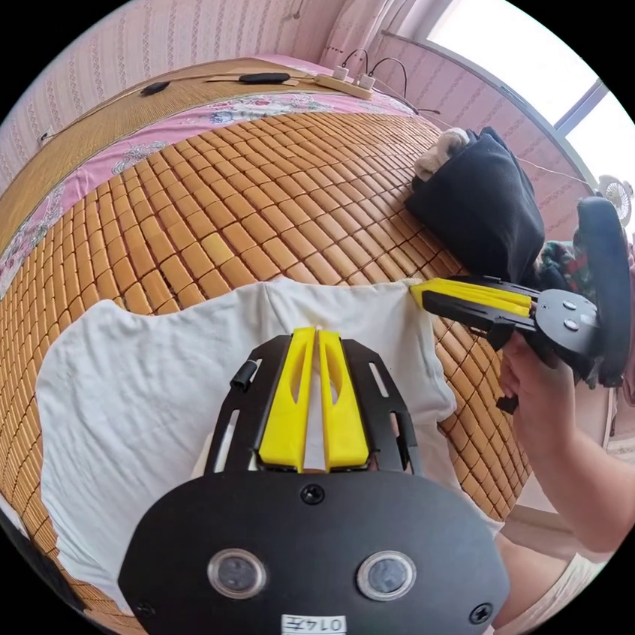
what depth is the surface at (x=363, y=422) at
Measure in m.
0.069 meters.
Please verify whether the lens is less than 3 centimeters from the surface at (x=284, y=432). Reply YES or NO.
NO.
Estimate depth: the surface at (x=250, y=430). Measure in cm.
6.4 centimeters.
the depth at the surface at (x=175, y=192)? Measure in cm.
25.3 centimeters.
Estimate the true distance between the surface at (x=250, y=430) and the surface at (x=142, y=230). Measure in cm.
31.8 centimeters.
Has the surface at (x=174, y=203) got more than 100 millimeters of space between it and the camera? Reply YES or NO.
YES.
